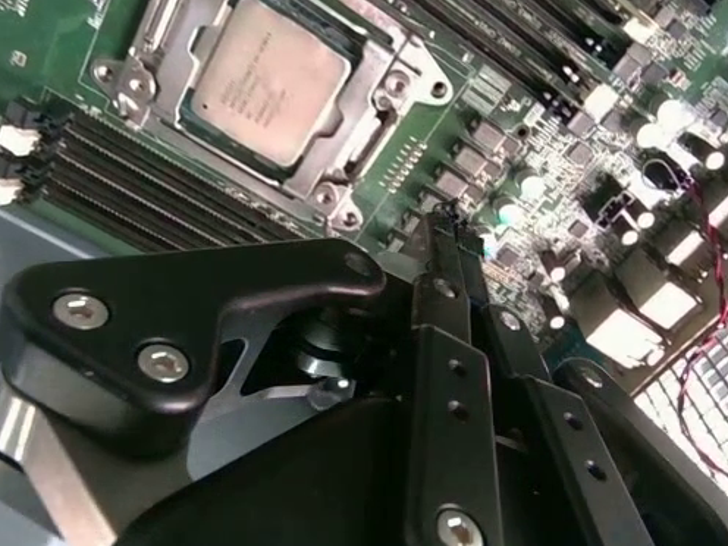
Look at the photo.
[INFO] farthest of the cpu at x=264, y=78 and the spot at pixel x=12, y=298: The cpu at x=264, y=78
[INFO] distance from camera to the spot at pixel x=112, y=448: 7.0 cm
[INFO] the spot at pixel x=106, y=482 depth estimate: 6.7 cm
